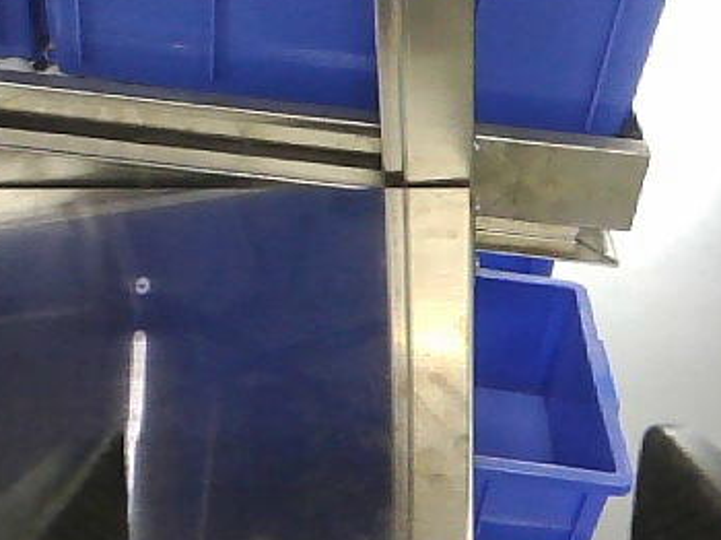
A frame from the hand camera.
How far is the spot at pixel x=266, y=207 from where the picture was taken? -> ~69.4 cm
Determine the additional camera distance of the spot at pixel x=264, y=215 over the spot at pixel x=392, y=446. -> ~21.9 cm
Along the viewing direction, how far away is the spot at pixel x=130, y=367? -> ~51.2 cm
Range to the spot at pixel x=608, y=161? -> ~74.4 cm
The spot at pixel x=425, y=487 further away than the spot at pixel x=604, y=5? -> no
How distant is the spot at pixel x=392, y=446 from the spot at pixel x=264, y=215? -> ~26.1 cm
